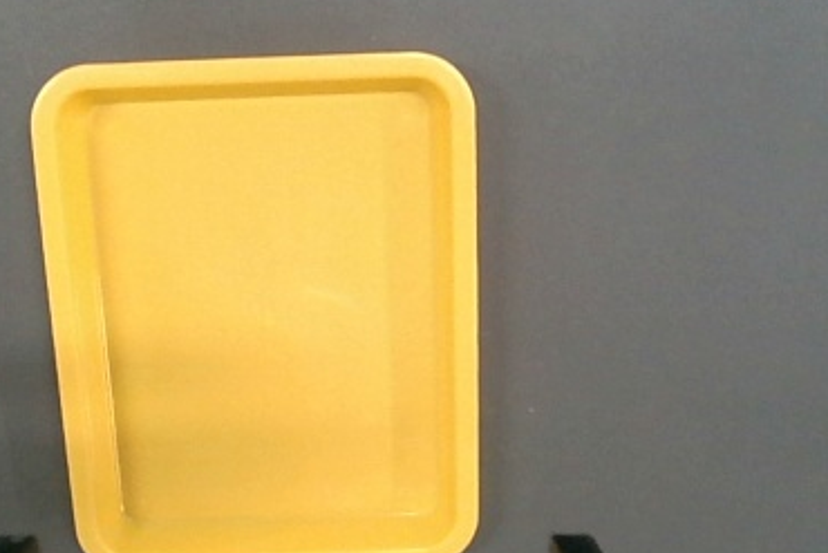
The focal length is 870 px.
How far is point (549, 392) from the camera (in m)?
0.579
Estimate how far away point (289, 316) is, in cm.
56.9
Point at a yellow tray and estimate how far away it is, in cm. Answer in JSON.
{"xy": [262, 222], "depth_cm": 55.6}
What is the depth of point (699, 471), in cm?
59.0
